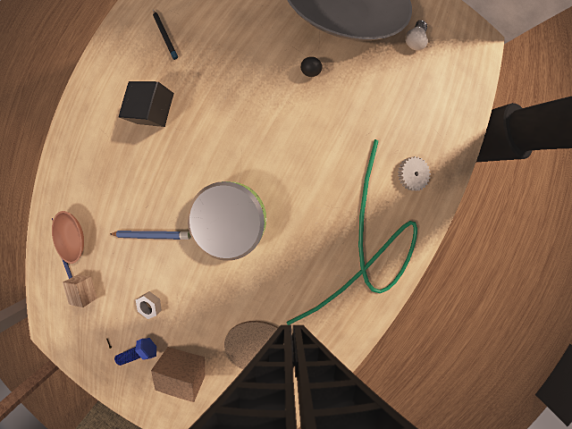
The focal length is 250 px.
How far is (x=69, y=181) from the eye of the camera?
11.12 inches

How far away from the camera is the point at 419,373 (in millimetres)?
1013

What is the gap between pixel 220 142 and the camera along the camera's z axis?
27.5 centimetres

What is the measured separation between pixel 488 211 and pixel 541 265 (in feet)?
2.376

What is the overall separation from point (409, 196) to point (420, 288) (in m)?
0.872

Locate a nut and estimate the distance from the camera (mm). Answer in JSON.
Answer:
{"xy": [146, 308], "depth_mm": 297}

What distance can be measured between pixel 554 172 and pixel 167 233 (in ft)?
6.297

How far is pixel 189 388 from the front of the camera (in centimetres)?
25.2

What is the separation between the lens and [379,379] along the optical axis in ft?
3.328

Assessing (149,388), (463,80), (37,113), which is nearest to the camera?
(463,80)

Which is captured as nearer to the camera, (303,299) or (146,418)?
(303,299)

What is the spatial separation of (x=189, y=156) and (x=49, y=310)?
0.456 m

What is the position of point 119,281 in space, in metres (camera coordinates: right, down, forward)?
(-0.246, 0.098, 0.300)

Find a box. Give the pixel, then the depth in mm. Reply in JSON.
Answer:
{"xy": [179, 374], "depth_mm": 262}

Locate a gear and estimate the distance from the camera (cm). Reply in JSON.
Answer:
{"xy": [414, 173], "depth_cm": 26.5}

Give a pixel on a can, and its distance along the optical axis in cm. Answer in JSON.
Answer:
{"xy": [226, 220], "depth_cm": 25.1}

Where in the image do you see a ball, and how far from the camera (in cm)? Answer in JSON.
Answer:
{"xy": [311, 66], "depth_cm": 24.0}

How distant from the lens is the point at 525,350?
1.021 meters

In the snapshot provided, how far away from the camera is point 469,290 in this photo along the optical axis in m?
0.951

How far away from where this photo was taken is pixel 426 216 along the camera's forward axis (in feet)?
0.928

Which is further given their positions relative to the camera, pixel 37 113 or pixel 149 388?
pixel 37 113

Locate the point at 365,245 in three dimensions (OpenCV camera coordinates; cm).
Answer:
(9.7, 3.7, 28.8)

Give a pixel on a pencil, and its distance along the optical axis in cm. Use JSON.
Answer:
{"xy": [153, 234], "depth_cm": 28.0}
